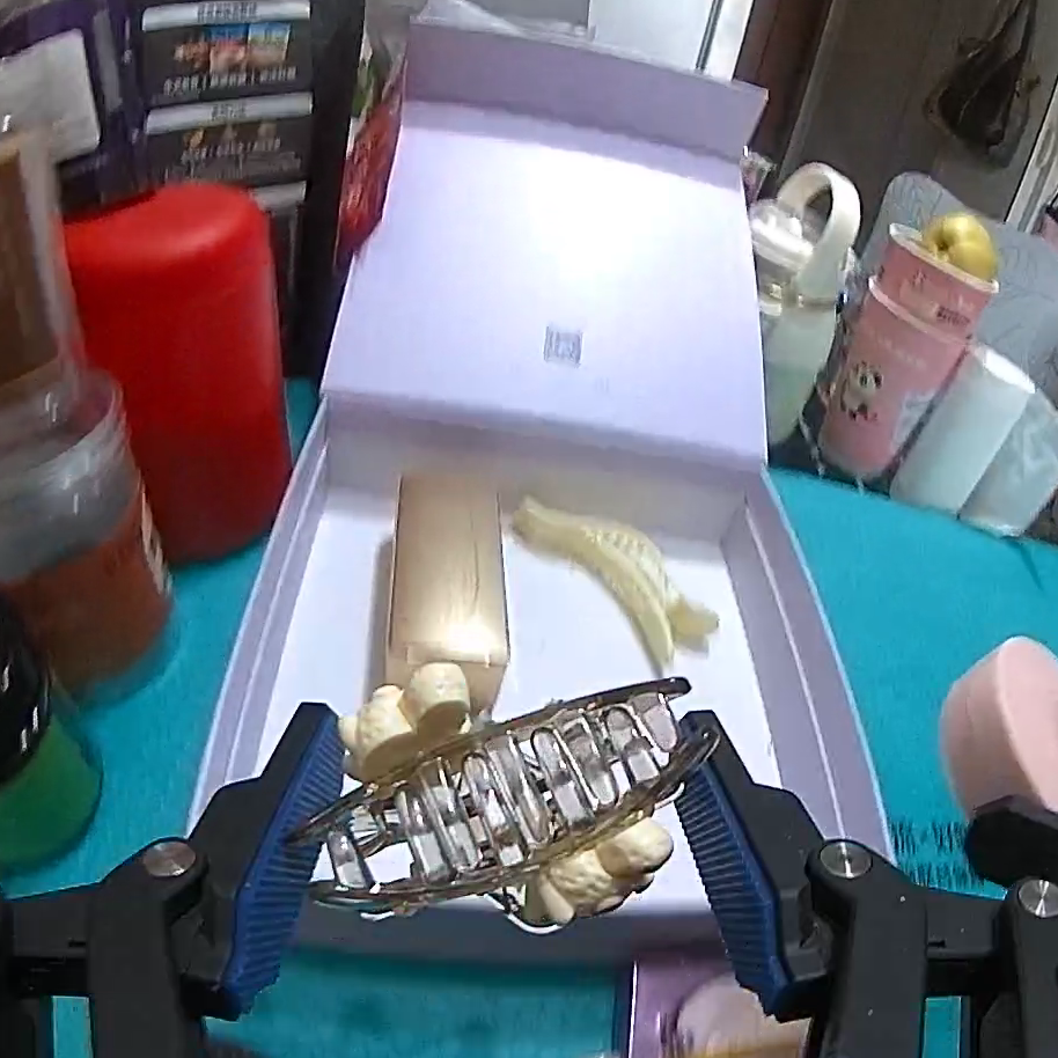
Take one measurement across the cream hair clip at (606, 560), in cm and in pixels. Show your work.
Real span ≈ 10.0 cm
Edge pixels: (550, 508), (702, 649)
Span in pixels = √((702 − 550)² + (649 − 508)²) = 207 px
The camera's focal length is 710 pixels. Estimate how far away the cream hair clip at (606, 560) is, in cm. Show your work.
Depth = focal length × real span ÷ span in pixels = 710 × 10.0 ÷ 207 = 34.3 cm
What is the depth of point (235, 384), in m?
0.27
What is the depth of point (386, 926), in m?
0.19
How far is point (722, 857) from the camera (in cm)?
8.6
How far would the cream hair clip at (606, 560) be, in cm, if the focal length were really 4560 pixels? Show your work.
Depth = focal length × real span ÷ span in pixels = 4560 × 10.0 ÷ 207 = 220.3 cm
